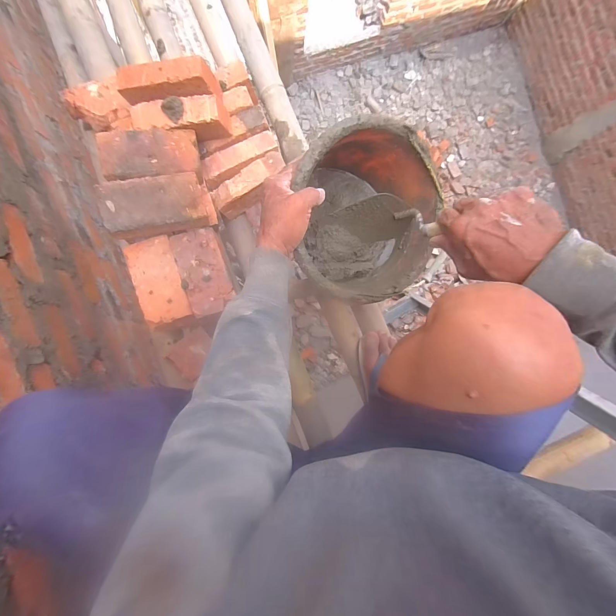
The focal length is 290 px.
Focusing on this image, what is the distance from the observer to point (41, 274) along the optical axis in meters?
0.515

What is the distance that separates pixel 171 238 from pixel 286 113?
0.372 m

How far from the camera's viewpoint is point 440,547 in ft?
0.604

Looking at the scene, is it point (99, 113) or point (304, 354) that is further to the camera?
point (304, 354)

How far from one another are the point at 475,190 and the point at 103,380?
9.343 ft

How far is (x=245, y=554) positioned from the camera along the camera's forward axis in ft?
0.654

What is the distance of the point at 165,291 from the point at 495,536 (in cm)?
51.2

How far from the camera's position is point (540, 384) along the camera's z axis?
19.0 cm

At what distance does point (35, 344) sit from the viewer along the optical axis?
0.454 metres

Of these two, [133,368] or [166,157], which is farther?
[133,368]

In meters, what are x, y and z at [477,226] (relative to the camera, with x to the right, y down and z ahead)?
(0.172, -0.083, 0.293)

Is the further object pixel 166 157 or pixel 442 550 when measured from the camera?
pixel 166 157

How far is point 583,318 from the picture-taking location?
0.857 feet

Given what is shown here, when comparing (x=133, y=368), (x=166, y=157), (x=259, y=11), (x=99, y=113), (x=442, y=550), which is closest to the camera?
(x=442, y=550)

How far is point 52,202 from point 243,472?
0.714 metres

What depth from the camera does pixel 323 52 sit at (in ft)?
6.919

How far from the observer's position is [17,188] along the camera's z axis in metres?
0.532

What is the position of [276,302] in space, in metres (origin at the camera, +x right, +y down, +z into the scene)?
(-0.037, -0.007, 0.340)

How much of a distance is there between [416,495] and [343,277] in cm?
32.8

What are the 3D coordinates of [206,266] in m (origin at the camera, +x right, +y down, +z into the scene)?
(-0.180, -0.074, 0.510)

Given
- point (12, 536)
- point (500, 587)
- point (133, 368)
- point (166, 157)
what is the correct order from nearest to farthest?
1. point (500, 587)
2. point (12, 536)
3. point (166, 157)
4. point (133, 368)

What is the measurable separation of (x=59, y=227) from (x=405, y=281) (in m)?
0.710

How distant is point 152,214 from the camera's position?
464 millimetres
